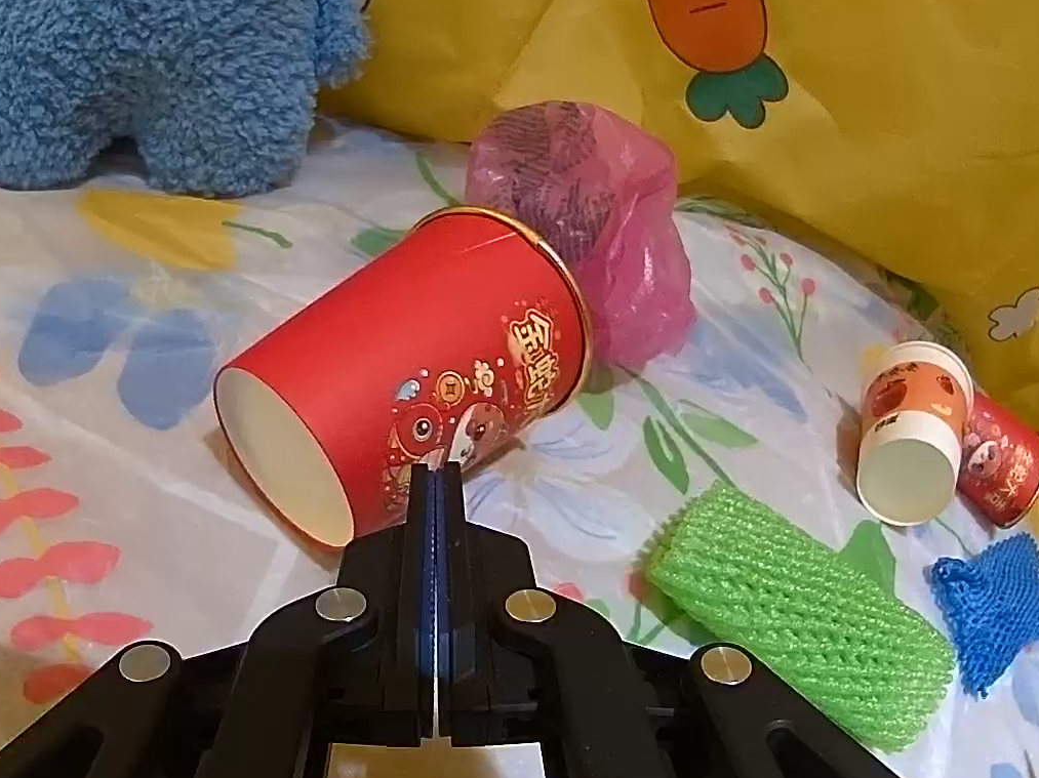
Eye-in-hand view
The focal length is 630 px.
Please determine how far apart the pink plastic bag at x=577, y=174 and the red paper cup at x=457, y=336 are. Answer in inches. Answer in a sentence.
From the pink plastic bag at x=577, y=174 to the red paper cup at x=457, y=336 it is 3.6 in.

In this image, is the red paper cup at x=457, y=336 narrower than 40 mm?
No.

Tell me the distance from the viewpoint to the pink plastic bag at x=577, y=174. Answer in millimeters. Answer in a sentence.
In this image, the depth of the pink plastic bag at x=577, y=174 is roughly 205 mm.

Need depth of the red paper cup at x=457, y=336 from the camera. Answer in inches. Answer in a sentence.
The red paper cup at x=457, y=336 sits 5.7 in from the camera.

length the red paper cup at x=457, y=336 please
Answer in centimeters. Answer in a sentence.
The actual length of the red paper cup at x=457, y=336 is close to 9.7 cm.

